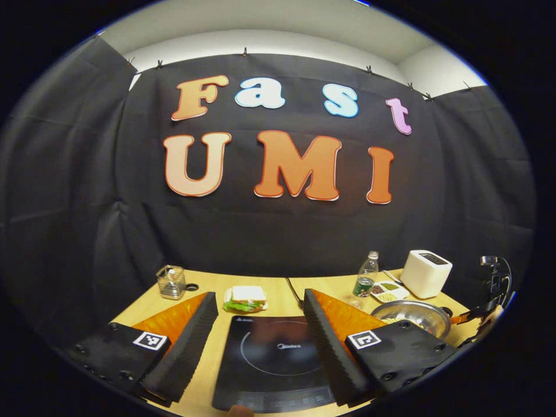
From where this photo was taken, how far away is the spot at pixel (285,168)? approx. 27.4 in
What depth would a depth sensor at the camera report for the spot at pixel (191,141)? approx. 25.6 in
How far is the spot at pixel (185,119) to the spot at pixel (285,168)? approx. 19.4 in
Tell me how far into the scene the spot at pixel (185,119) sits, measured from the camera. approx. 25.0 in
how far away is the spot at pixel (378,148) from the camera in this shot approx. 28.1 in
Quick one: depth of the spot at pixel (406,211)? approx. 30.0 in
